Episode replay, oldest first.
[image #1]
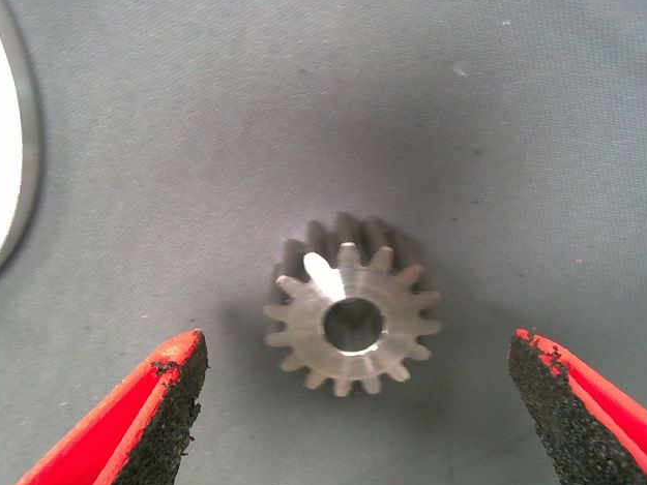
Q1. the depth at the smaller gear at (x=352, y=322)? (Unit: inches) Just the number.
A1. 4.4

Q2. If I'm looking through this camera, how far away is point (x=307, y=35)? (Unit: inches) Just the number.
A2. 3.7

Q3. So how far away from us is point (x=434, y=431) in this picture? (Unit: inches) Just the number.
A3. 5.4

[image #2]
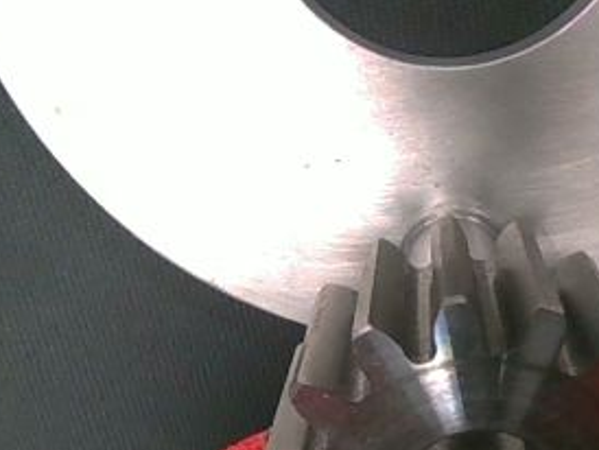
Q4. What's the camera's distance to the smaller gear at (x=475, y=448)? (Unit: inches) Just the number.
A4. 3.2

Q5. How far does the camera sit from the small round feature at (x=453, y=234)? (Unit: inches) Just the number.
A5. 3.9

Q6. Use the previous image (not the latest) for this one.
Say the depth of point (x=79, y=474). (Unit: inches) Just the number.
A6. 2.4

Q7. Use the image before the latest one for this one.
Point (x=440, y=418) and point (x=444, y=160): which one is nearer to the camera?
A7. point (x=444, y=160)

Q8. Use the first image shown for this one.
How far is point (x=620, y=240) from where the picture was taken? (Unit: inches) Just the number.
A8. 4.7

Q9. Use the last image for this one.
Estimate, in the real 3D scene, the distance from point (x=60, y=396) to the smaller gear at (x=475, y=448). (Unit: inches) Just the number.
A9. 3.6

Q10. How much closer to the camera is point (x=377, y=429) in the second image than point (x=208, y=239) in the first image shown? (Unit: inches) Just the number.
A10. 1.4

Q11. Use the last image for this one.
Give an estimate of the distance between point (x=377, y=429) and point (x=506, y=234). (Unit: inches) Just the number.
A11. 1.3

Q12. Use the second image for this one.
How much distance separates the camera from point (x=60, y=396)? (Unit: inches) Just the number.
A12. 5.9

